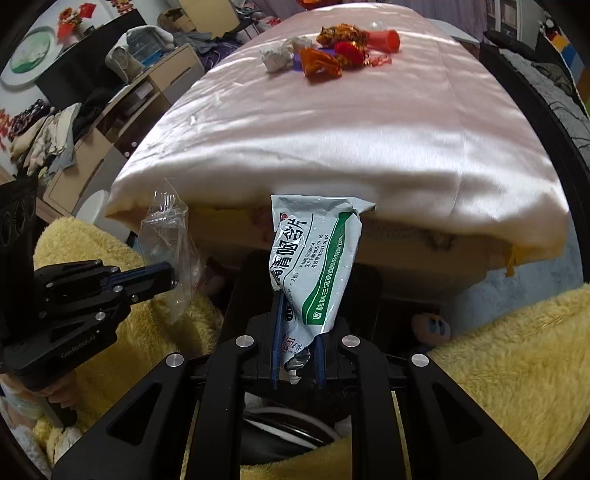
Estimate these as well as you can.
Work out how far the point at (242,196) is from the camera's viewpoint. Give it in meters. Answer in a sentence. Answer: The z-distance from the camera to the point at (242,196) is 0.169 m.
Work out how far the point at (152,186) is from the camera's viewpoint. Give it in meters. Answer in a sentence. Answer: The distance from the camera to the point at (152,186) comes out to 0.216 m.
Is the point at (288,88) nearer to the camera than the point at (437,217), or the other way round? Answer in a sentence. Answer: Between the point at (437,217) and the point at (288,88), the lens is nearest to the point at (437,217).
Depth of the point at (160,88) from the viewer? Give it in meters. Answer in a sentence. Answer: In this image, the depth of the point at (160,88) is roughly 1.066 m.
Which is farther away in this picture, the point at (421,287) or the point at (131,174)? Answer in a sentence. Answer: Comparing the point at (131,174) and the point at (421,287), the more distant object is the point at (421,287).
